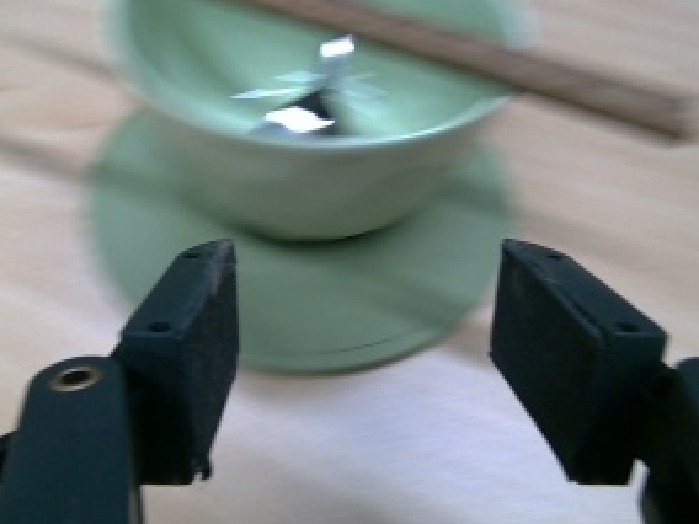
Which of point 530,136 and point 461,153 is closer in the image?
point 461,153

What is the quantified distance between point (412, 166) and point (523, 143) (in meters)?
0.122

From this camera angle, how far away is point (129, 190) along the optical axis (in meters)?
0.193

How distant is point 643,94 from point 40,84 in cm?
23.4

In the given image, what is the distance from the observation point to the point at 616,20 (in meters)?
0.311

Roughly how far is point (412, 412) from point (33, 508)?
122 millimetres

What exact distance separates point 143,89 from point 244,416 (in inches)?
3.61

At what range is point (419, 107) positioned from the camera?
208 mm

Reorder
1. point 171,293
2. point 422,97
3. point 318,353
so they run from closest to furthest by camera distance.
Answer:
point 171,293, point 318,353, point 422,97

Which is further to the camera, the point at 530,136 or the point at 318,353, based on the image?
the point at 530,136

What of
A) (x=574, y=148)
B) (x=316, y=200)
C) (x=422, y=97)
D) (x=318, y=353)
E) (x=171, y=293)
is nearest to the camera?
(x=171, y=293)

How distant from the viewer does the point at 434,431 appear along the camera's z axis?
0.510 ft

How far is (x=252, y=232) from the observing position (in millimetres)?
185

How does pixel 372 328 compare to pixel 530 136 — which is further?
pixel 530 136

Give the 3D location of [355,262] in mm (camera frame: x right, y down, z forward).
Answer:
(2, 0, 183)

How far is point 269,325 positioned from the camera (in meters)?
0.165

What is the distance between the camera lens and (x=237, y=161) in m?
0.127

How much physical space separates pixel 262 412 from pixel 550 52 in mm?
239

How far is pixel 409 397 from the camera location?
16.1 cm

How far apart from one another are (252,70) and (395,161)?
108 millimetres

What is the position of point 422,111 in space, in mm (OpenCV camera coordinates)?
(28, -58, 207)

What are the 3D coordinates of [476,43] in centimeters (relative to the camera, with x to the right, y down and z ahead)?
(3.2, -5.6, 13.8)

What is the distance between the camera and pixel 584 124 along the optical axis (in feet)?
0.820
